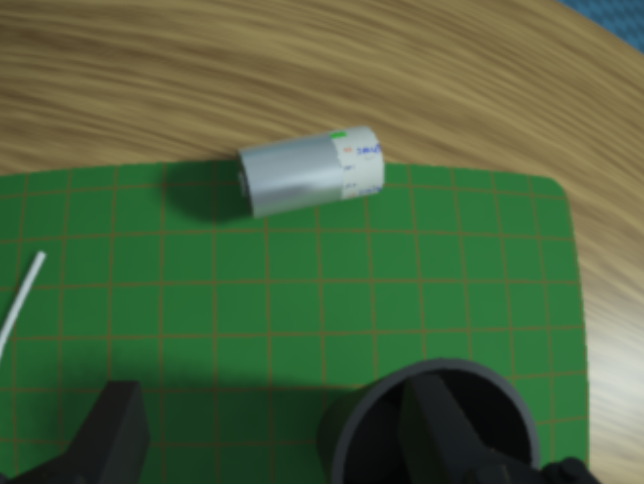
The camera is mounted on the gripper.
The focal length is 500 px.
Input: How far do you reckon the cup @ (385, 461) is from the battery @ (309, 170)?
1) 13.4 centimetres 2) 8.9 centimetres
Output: 1
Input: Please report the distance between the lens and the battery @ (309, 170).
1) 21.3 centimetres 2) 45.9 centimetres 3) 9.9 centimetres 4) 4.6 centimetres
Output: 1
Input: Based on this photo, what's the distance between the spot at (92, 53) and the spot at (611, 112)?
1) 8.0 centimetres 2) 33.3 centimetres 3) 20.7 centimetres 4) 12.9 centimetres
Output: 2
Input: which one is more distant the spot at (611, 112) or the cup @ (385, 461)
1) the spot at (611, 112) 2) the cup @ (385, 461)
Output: 1
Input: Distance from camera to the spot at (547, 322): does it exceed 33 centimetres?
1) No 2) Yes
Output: 1
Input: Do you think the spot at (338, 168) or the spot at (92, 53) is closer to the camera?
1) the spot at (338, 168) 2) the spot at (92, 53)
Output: 1
